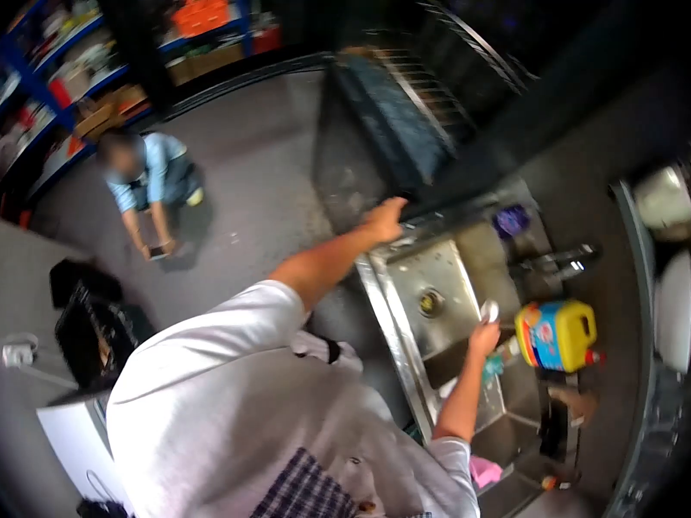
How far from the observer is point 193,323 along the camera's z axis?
0.20 meters

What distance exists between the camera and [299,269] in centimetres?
36.0

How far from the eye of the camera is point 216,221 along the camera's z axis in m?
1.31

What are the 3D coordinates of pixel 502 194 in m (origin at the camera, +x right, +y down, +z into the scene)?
(0.506, -0.209, 0.730)

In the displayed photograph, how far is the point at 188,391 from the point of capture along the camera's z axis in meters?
0.13

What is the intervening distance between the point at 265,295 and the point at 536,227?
0.80m

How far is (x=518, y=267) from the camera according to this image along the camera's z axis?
0.75m

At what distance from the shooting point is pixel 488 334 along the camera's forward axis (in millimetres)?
548

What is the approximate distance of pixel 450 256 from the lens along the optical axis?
101.6 centimetres

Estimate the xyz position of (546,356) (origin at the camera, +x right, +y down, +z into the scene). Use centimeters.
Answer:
(59.9, 28.5, 58.3)

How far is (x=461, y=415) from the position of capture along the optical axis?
0.41 metres

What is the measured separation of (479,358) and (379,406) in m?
0.25

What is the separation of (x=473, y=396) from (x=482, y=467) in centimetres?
54.7

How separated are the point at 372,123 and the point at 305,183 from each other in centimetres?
104.0

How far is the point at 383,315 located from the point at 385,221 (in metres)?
0.25

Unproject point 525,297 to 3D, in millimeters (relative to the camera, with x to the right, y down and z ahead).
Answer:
(605, 128, 740)

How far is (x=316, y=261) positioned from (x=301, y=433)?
0.23m

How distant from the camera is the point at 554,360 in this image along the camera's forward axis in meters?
0.55
